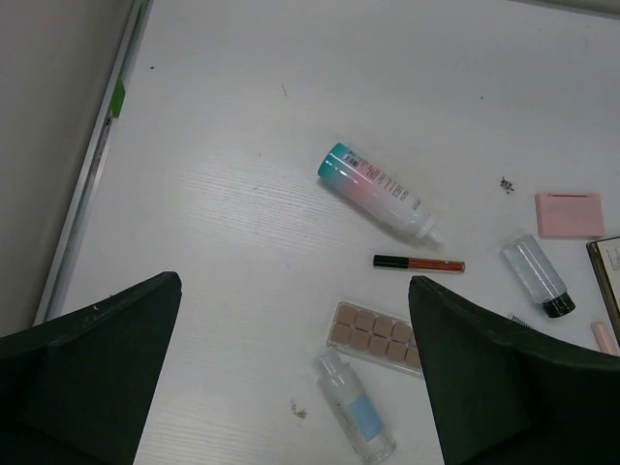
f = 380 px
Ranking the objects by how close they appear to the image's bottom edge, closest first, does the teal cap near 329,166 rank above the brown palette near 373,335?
No.
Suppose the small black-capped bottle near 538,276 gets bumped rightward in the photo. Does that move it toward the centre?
No.
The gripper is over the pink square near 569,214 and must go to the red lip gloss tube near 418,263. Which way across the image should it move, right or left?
Left.
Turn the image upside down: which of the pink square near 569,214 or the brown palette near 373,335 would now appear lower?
The pink square.
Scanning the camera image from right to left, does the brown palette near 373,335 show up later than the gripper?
No.
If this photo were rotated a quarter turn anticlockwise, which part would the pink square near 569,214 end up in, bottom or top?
Top.
